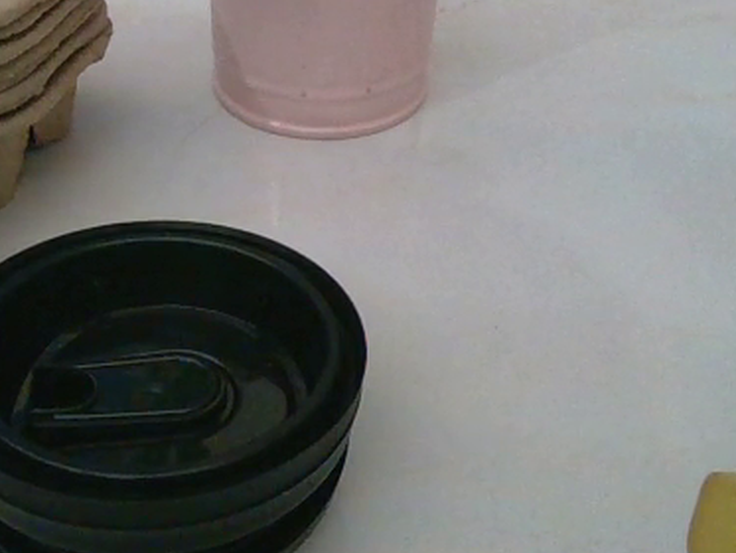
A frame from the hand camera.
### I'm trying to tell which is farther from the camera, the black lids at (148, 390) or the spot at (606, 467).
the spot at (606, 467)

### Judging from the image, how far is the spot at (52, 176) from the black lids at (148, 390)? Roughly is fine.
13 centimeters

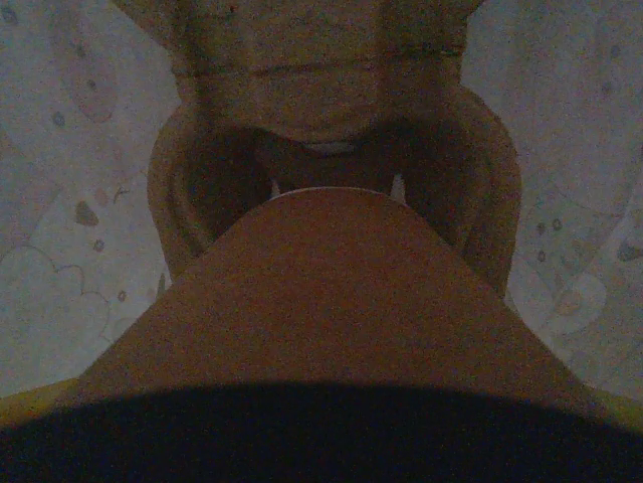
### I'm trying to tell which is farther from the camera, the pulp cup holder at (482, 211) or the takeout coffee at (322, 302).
the pulp cup holder

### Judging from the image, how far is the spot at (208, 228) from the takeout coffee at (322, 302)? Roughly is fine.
7 centimeters

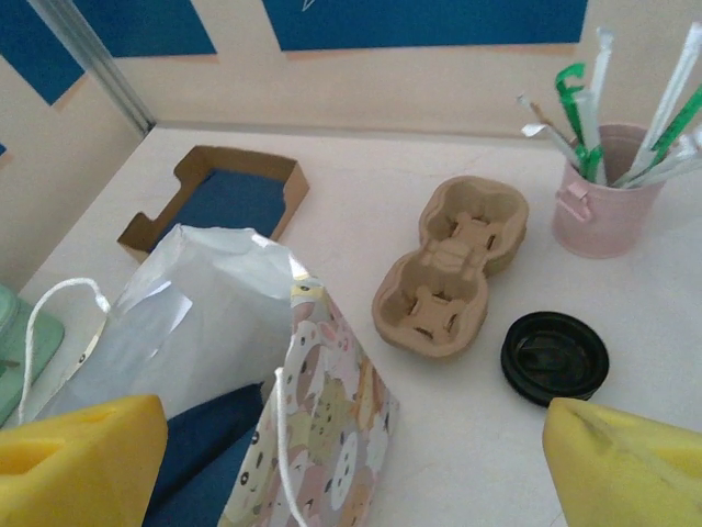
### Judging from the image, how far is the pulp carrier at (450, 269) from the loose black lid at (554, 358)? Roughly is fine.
13 centimeters

